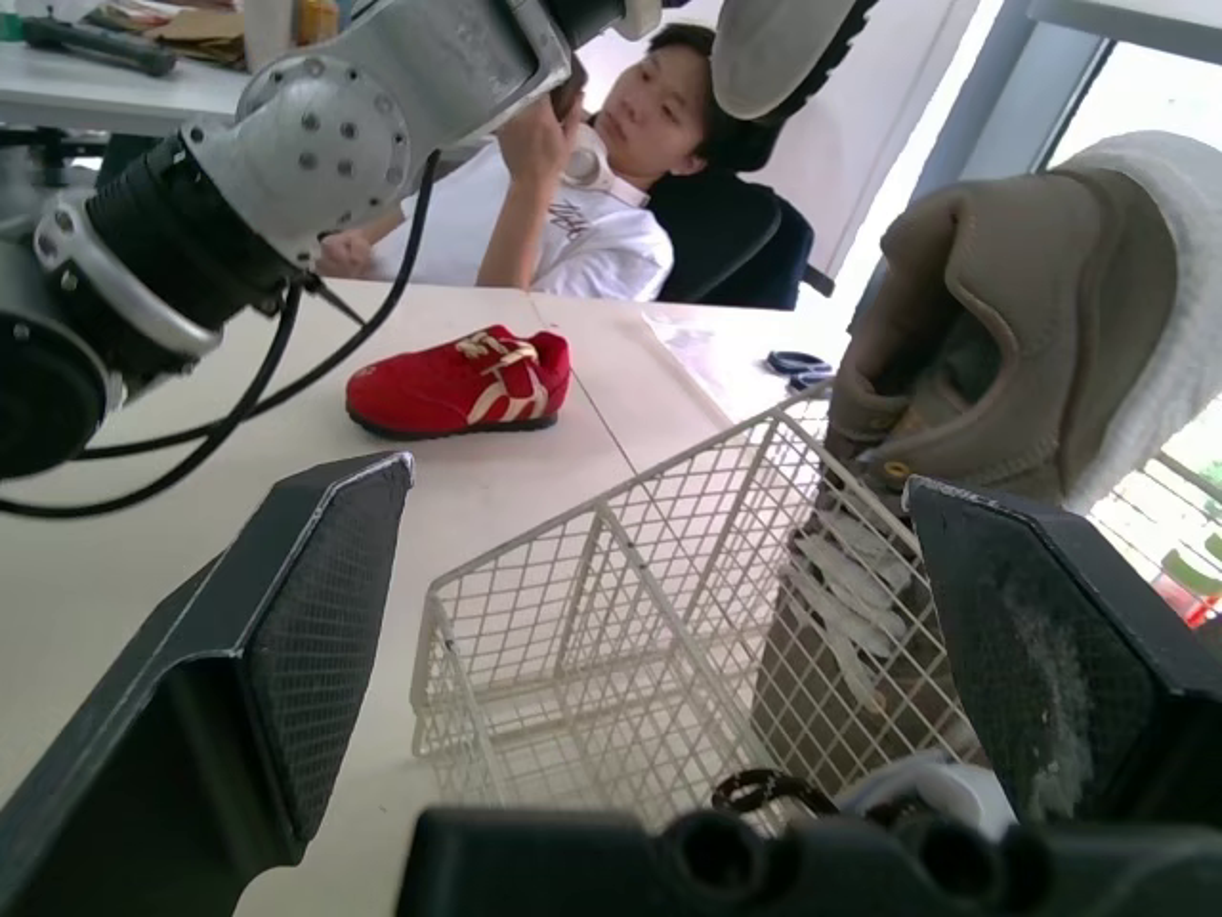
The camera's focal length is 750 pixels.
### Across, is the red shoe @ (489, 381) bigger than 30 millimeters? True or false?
true

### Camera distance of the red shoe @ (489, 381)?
about 52.9 centimeters

